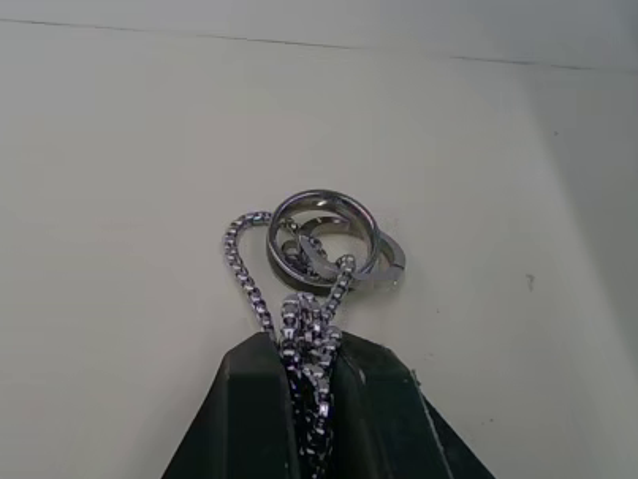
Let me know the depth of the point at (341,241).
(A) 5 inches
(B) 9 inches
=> (A)
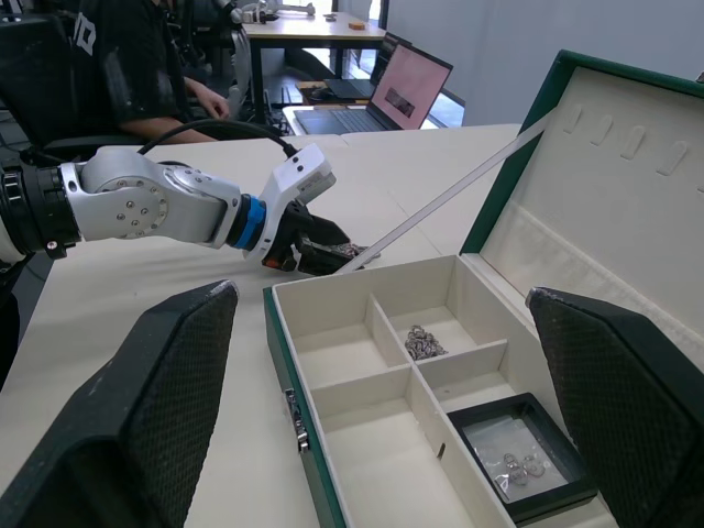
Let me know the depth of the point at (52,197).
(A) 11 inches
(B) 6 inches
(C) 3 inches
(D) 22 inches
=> (A)
